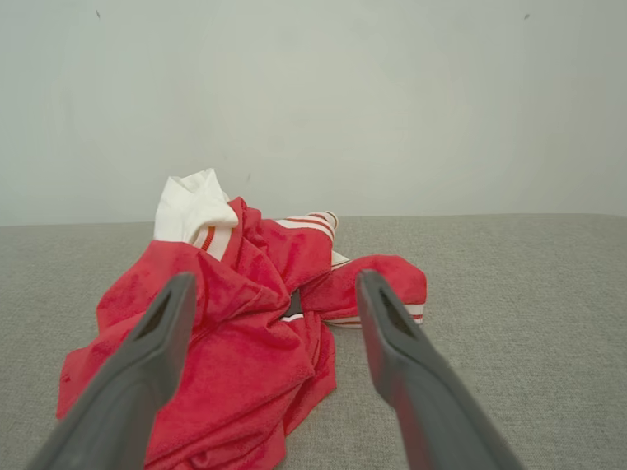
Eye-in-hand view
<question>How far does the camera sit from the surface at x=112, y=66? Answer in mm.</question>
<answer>approximately 600 mm</answer>
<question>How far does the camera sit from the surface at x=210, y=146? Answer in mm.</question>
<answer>approximately 637 mm</answer>
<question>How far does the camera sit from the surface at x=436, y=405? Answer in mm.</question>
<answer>approximately 71 mm</answer>
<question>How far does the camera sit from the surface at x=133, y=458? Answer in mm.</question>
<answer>approximately 66 mm</answer>
